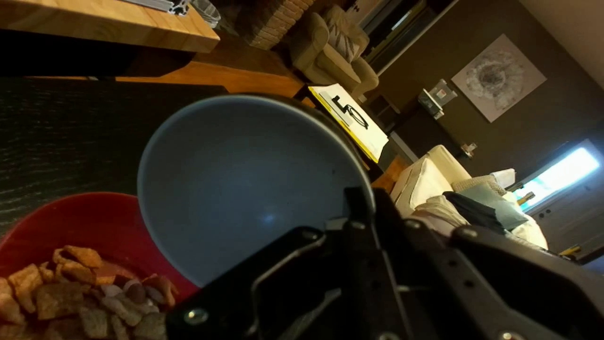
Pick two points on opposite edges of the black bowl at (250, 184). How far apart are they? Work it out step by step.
True span ≈ 11.0 cm
Edges: (142, 216), (342, 139)
Span in pixels = sqrt((342 - 142)^2 + (216 - 139)^2) = 214 px
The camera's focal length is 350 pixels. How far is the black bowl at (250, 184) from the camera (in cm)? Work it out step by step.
Depth = focal length * true span / span in pixels = 350 * 11.0 / 214 = 18.0 cm
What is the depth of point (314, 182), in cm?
19.0
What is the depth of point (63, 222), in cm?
19.1
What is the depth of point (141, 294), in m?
0.193
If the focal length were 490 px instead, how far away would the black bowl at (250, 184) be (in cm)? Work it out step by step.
Depth = focal length * true span / span in pixels = 490 * 11.0 / 214 = 25.2 cm
